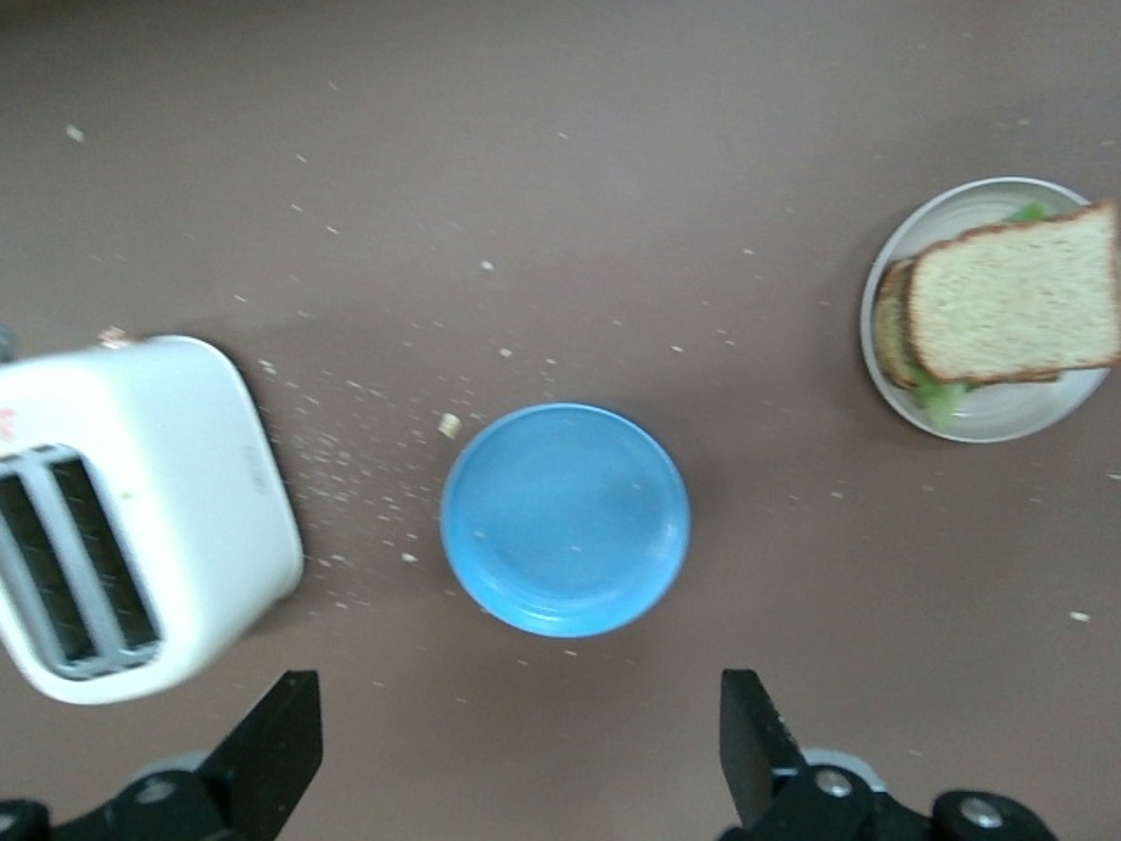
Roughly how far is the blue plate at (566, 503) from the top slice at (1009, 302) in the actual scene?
355 millimeters

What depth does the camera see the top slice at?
467 millimeters

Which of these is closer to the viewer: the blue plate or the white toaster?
The white toaster

